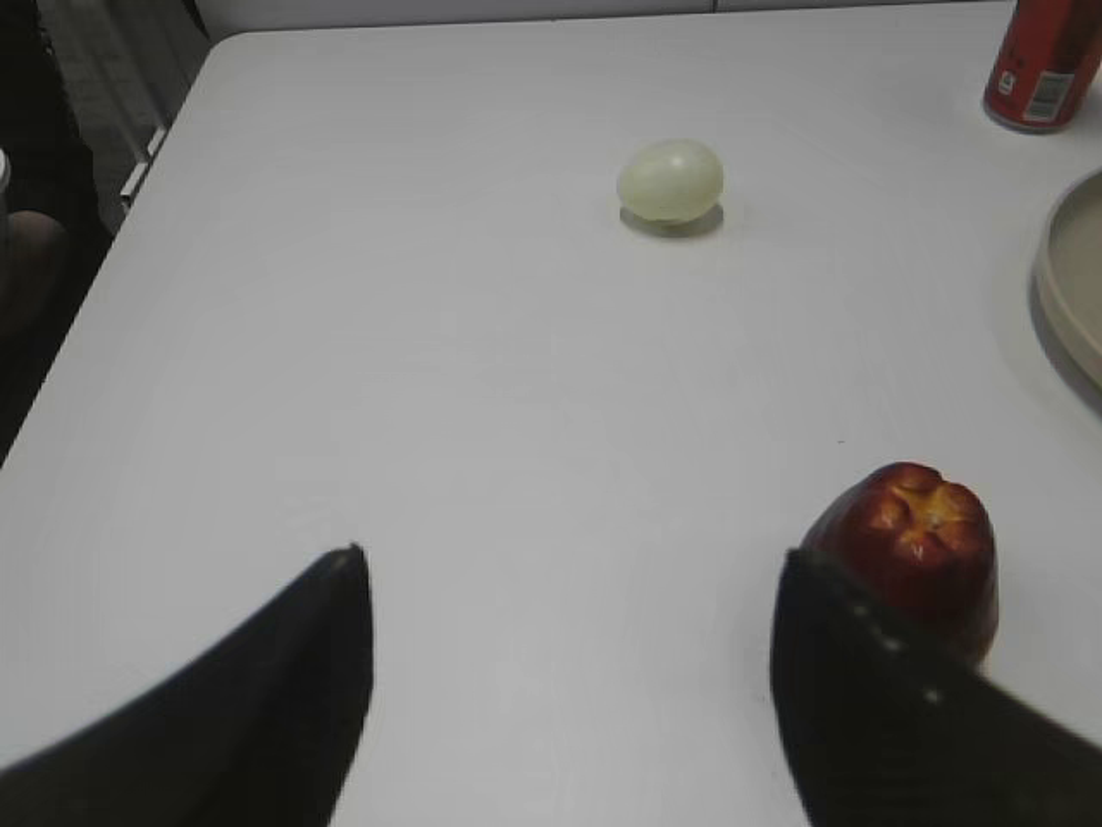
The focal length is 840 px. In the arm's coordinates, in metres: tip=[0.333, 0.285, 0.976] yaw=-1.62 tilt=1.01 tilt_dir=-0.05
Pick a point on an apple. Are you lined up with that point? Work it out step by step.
Apple: at (911, 548)
Where the gripper would land if it went straight down: below the image
Gap right in the image ≈ 0.116 m
Gap up in the image ≈ 0.083 m
Image right, in the arm's axes = (cos(yaw), sin(yaw)) = (cos(-1.62), sin(-1.62)) = (-0.049, -0.999)
Image up, in the arm's axes = (-sin(yaw), cos(yaw)) = (0.999, -0.049)
Move = gap right × image right + gap up × image up = 0.116 × (-0.049, -0.999) + 0.083 × (0.999, -0.049) = (0.077, -0.120) m
Goal = tip + move = (0.333, 0.285) + (0.077, -0.120) = (0.410, 0.165) m
Length of the move = √(0.077² + (-0.120)²) = 0.143 m
Lined up (within 0.02 m)? 0.143 ≥ 0.02, so no
